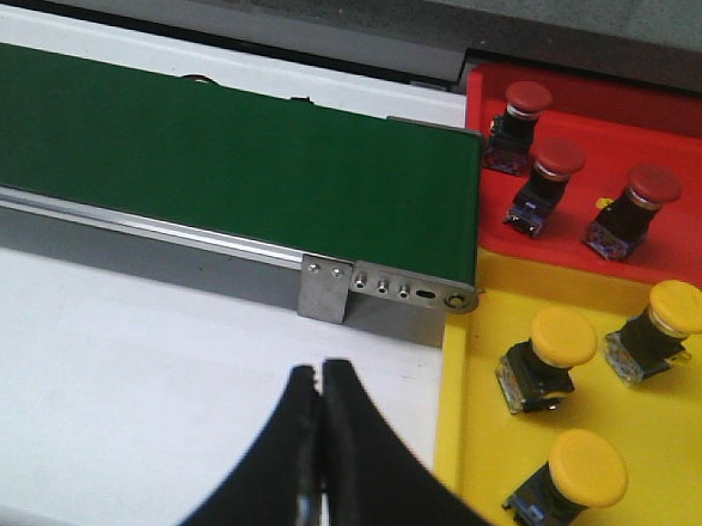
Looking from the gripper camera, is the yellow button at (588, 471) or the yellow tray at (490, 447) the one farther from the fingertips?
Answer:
yellow tray
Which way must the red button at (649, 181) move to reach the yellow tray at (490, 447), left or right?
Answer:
left
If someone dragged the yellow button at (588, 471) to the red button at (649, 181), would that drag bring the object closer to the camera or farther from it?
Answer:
farther
